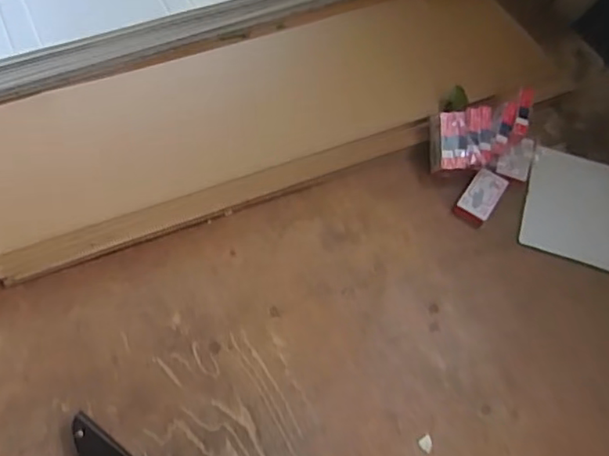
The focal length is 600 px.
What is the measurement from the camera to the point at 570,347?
0.65 metres

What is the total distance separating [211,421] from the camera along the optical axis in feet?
1.87

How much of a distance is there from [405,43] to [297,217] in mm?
299

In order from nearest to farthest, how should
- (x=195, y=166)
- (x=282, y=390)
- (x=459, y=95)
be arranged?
(x=282, y=390), (x=195, y=166), (x=459, y=95)

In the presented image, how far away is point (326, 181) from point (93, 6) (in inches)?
15.84

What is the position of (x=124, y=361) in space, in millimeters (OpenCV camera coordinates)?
(-180, 133, 594)

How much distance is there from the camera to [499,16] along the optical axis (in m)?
0.88

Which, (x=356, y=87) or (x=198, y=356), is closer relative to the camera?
(x=198, y=356)

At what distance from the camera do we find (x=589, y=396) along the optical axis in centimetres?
62.2

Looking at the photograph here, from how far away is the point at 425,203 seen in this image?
2.351 feet

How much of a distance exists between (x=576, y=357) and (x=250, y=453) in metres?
0.35

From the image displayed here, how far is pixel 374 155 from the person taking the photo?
2.394ft

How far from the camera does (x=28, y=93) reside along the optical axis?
73.6 cm

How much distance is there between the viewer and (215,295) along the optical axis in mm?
636

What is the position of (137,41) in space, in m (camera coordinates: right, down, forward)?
(-0.216, -0.241, 0.772)

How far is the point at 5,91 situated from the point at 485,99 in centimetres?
59.5

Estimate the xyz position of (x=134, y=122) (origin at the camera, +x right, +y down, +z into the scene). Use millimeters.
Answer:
(-199, -124, 699)

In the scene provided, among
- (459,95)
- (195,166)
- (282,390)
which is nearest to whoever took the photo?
(282,390)

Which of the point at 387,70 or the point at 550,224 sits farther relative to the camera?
the point at 387,70

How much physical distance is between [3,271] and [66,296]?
6.8cm

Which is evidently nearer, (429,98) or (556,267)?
(556,267)

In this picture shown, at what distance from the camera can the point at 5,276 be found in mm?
608

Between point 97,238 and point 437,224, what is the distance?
37.9cm
